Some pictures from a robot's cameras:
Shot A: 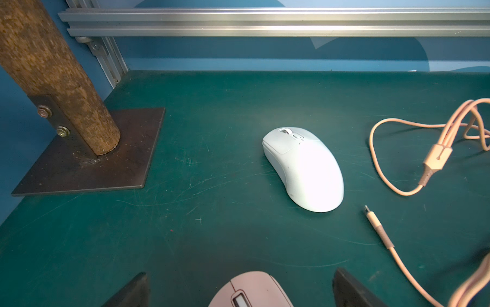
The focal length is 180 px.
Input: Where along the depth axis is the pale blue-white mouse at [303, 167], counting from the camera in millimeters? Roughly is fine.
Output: about 188mm
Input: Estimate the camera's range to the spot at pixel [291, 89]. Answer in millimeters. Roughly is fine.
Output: about 338mm
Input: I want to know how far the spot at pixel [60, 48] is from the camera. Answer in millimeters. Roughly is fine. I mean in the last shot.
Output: about 165mm
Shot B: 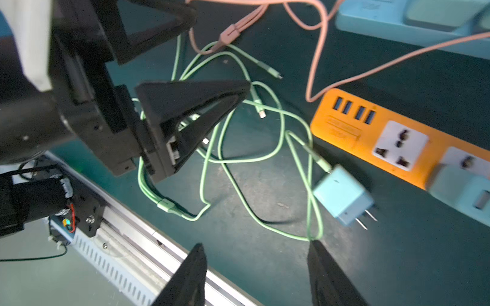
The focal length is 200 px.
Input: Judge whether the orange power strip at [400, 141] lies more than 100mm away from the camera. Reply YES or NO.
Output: YES
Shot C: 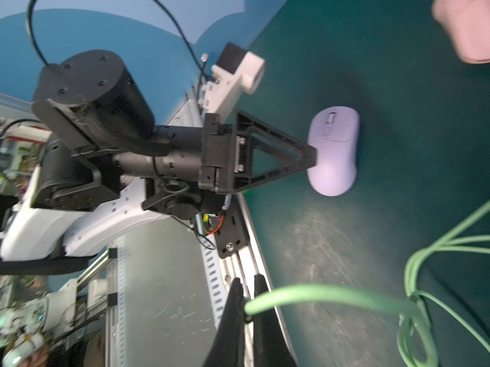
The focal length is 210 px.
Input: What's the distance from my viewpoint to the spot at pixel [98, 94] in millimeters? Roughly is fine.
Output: about 137mm
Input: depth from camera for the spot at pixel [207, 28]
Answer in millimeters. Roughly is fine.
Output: about 449mm
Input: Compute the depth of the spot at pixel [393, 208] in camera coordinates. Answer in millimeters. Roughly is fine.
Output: about 240mm
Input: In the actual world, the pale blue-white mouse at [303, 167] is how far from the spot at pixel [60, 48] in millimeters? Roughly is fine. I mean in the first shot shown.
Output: about 247mm
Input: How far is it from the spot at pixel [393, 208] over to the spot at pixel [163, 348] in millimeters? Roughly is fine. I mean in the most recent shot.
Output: about 493mm
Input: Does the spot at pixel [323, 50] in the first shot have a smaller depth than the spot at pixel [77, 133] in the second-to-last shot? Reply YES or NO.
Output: NO
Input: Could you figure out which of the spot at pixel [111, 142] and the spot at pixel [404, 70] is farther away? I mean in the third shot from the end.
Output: the spot at pixel [404, 70]
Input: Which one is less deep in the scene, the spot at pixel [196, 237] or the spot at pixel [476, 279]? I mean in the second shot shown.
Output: the spot at pixel [476, 279]
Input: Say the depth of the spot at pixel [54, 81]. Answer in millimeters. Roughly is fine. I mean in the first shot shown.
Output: about 166mm
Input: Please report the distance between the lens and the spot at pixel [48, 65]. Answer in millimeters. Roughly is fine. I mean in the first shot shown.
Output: about 159mm
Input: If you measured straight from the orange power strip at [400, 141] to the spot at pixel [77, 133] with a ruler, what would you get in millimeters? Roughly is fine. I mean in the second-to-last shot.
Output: about 238mm
